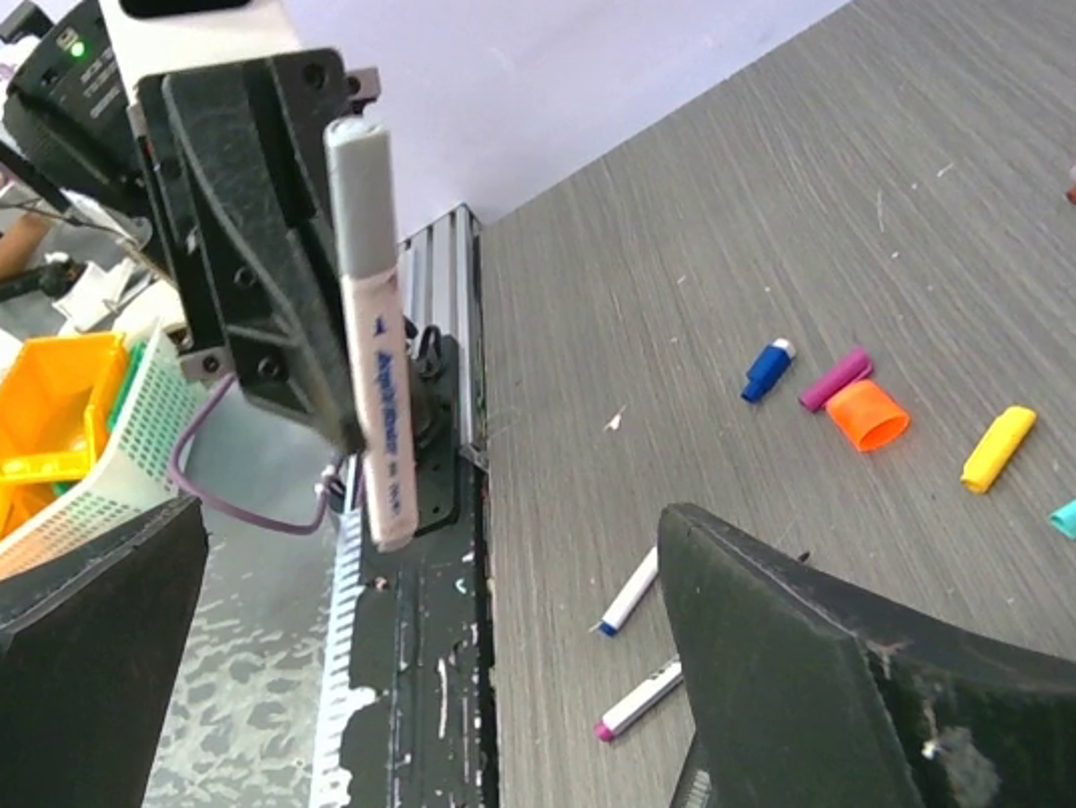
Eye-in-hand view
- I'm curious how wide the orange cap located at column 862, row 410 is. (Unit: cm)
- Approximately 3.4 cm.
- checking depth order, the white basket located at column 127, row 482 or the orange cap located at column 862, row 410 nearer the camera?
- The orange cap.
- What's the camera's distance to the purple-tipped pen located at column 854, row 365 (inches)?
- Approximately 16.3 in.
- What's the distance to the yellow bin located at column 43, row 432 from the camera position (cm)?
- Approximately 86.8 cm.
